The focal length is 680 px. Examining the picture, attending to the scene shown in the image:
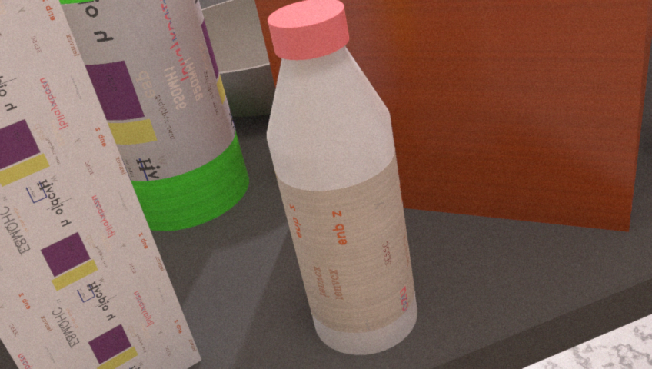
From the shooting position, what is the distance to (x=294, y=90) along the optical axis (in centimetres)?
26.4

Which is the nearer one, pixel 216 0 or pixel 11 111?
pixel 11 111

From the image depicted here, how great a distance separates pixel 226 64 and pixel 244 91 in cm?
14.1

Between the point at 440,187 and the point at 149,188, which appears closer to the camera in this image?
the point at 440,187

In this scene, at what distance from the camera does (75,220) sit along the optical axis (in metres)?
0.275

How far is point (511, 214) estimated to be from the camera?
1.281 feet

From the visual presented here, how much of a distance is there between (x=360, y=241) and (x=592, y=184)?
0.478 ft

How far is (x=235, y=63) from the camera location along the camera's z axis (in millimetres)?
637

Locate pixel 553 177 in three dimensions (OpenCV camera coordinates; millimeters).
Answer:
(123, -4, 365)

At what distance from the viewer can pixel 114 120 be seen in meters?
0.403

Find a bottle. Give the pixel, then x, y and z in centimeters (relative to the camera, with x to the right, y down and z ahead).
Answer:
(339, 183), at (0.5, 0.0, 27.3)

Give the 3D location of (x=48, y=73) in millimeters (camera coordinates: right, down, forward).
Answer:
(-102, -41, 248)

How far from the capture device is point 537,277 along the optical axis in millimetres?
349

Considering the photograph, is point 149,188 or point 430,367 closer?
point 430,367

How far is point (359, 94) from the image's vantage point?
268 mm

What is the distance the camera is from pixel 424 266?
0.372 metres

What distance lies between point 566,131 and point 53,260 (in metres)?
0.252

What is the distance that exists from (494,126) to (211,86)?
0.174 metres
